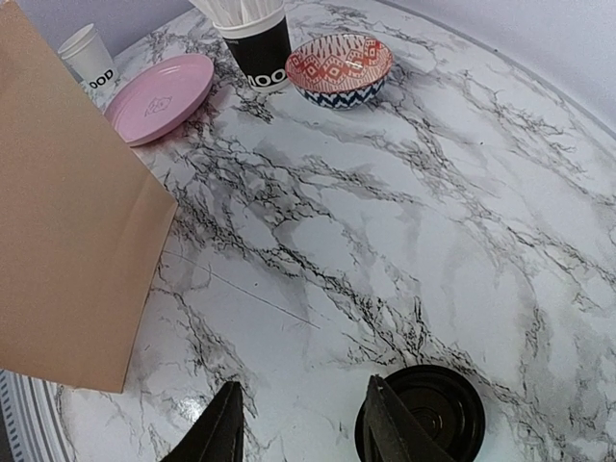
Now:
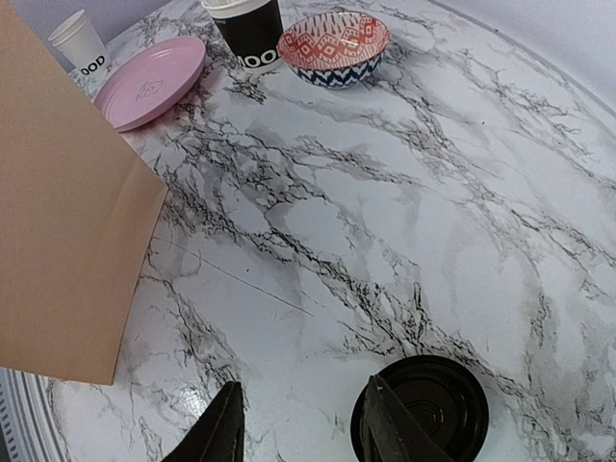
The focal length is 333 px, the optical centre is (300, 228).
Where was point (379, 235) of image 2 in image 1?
[382, 252]
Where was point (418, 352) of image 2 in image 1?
[418, 362]
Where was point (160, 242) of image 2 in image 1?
[170, 255]
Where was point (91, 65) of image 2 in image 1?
[100, 79]
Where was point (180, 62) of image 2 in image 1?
[188, 79]
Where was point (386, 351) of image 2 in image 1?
[388, 362]
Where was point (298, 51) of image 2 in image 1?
[305, 72]
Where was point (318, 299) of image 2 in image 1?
[323, 312]
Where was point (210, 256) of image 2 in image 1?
[219, 270]
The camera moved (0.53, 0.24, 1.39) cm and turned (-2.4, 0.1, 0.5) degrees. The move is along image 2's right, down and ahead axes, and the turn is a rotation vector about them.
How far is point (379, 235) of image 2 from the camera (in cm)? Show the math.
In image 1: (382, 252)
Lens distortion: small
Without the rotation = (382, 252) rotated by (2.4, -0.1, -0.5) degrees = (381, 237)
Parallax in x = 381 - 379 = 2 px, too small to triangulate
Depth by eye: about 25.8 cm
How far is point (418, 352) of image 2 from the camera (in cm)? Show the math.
In image 1: (418, 362)
Lens distortion: too large to triangulate
Depth by eye: about 21.2 cm
